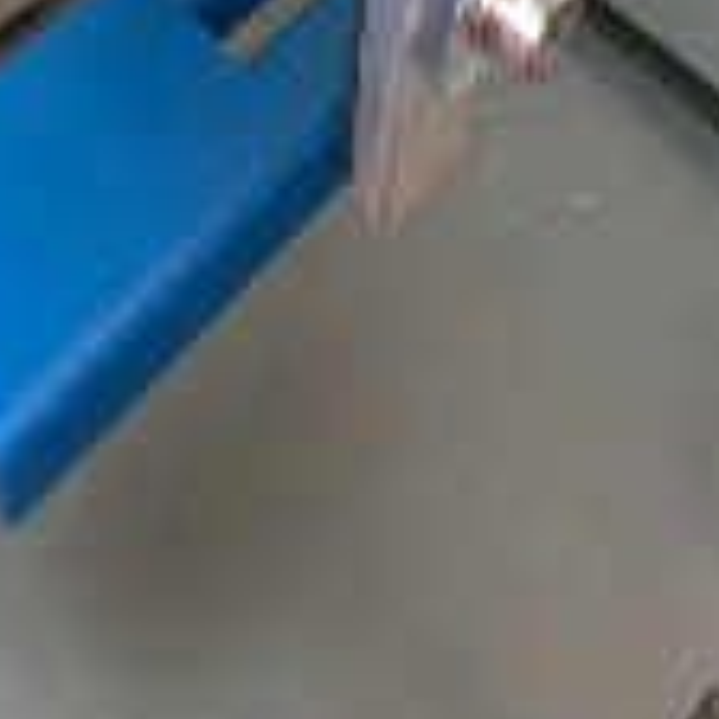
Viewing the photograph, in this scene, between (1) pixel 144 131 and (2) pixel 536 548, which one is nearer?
(1) pixel 144 131

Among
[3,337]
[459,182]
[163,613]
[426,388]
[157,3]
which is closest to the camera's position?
[3,337]

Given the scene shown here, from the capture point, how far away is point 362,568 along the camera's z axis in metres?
0.221

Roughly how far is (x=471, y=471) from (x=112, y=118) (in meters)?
0.131

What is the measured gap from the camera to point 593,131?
0.912ft

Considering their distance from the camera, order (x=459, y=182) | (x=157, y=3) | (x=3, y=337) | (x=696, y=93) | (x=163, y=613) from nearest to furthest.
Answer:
(x=3, y=337) → (x=157, y=3) → (x=163, y=613) → (x=459, y=182) → (x=696, y=93)

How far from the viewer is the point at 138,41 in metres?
0.128

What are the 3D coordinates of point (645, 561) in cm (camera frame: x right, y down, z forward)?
(6.1, 3.2, 23.0)

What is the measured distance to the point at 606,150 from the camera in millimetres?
276

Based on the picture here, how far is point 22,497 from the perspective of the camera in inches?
4.29

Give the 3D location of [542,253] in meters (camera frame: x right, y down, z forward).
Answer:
(0.045, -0.021, 0.260)

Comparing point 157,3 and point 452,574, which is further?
point 452,574

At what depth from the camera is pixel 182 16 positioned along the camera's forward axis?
0.430 feet

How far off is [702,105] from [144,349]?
0.214m

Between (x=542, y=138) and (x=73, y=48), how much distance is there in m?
0.172

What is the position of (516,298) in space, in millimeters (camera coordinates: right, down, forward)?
(38, -12, 253)

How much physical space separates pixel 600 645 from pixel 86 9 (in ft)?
0.490

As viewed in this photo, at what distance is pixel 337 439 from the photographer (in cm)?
23.2

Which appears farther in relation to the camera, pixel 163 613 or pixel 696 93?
pixel 696 93

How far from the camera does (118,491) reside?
0.220 metres

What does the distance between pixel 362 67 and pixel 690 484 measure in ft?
0.493

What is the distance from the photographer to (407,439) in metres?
0.235

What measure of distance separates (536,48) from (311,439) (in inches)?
5.16
